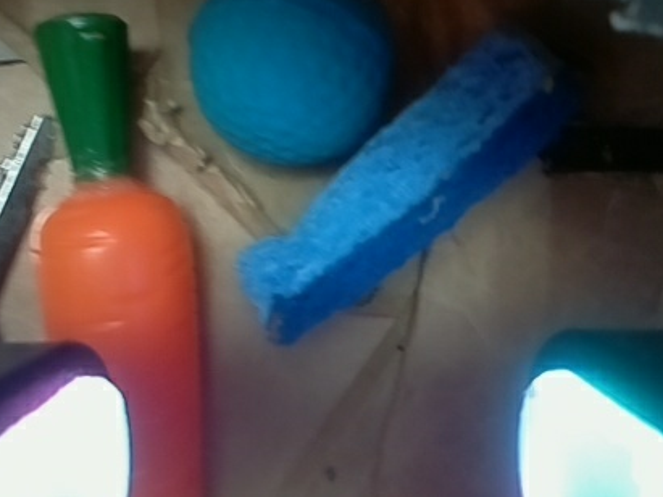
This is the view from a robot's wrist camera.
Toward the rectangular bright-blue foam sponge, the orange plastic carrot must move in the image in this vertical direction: up.
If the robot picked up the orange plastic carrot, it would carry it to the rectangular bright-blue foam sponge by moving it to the right in the frame.
